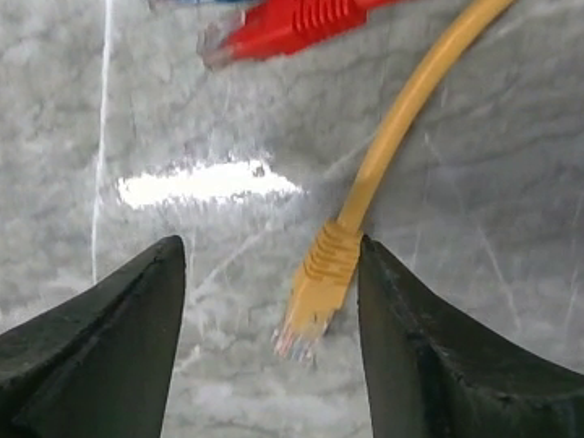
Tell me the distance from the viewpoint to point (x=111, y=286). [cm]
11.2 cm.

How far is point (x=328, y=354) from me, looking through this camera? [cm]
19.3 cm.

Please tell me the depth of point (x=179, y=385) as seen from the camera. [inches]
8.6 in.

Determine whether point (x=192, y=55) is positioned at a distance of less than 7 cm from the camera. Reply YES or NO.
NO.

